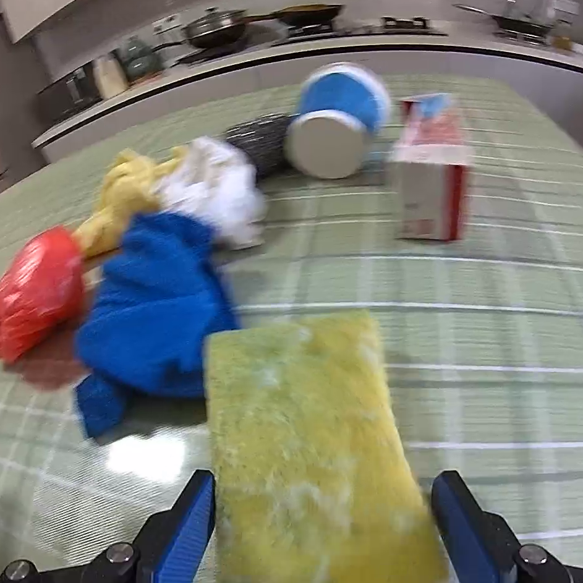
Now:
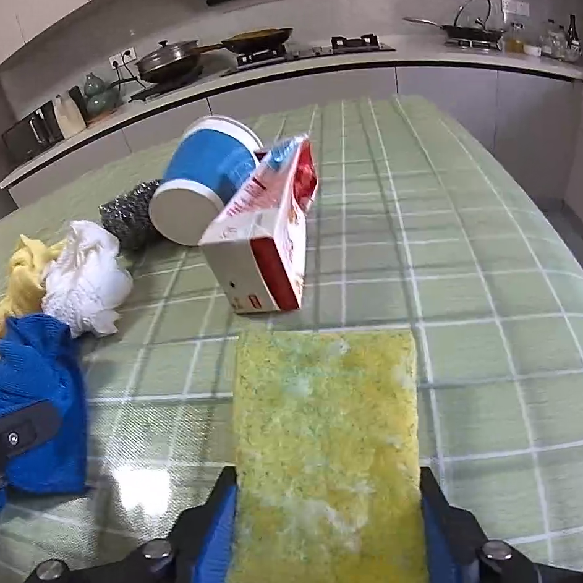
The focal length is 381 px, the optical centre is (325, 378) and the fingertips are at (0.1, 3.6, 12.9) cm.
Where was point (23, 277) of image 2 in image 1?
[131, 188]
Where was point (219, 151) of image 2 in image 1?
[357, 94]
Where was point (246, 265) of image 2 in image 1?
[434, 189]
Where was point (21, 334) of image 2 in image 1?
[159, 229]
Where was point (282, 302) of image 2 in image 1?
[455, 231]
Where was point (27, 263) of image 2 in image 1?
[134, 175]
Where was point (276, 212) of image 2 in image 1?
[458, 148]
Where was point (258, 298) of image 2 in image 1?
[432, 223]
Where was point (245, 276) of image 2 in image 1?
[429, 199]
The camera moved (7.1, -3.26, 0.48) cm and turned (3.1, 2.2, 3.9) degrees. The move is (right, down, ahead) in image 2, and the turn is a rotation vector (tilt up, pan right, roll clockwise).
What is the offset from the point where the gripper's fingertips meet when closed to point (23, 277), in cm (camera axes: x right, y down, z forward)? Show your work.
Same point in image 1: (131, 188)
Lens distortion: too large to triangulate
Estimated depth ~ 19.9 cm
Right of the camera ~ -21.4 cm
Down from the camera ~ -7.1 cm
Offset = (right, down, depth) - fingertips = (-21.4, -7.1, 19.9) - (0.1, 3.6, 12.9) = (-21.5, -10.7, 7.0) cm
Between the fingers? no
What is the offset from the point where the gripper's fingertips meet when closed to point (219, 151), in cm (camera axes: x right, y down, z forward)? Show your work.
Same point in image 1: (357, 94)
Lens distortion: too large to triangulate
Estimated depth ~ 21.2 cm
Right of the camera ~ -7.0 cm
Down from the camera ~ -14.9 cm
Offset = (right, down, depth) - fingertips = (-7.0, -14.9, 21.2) - (0.1, 3.6, 12.9) = (-7.1, -18.5, 8.3) cm
Between the fingers? no
